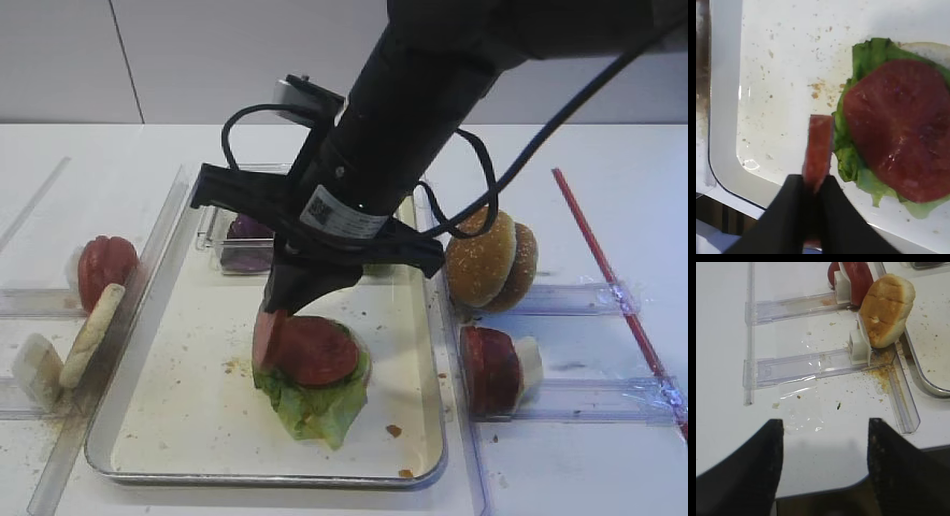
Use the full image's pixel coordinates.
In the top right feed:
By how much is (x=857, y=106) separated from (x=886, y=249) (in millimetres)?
115

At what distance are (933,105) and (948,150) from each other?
0.084 feet

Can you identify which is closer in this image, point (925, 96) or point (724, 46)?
point (925, 96)

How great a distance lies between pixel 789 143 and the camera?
24.6 centimetres

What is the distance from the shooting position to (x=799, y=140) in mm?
241

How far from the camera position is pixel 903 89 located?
16.8 centimetres

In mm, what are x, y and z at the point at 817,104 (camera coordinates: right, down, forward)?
(-4, -17, 224)

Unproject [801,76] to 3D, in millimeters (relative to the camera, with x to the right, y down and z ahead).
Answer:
(-16, -38, 223)

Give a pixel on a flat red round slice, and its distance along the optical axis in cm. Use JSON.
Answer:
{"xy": [907, 128], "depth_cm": 17.0}

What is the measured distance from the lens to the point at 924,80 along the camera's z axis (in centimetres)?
16.4

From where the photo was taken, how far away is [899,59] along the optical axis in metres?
0.169

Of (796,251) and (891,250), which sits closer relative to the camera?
(891,250)

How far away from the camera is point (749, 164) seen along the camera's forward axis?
0.894ft

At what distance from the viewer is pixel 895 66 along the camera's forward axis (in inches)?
6.66

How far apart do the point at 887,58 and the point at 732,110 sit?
14.4cm

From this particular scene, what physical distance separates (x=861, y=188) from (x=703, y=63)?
171 millimetres

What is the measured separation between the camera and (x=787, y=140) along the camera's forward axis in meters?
0.246

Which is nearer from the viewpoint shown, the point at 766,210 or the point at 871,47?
the point at 766,210
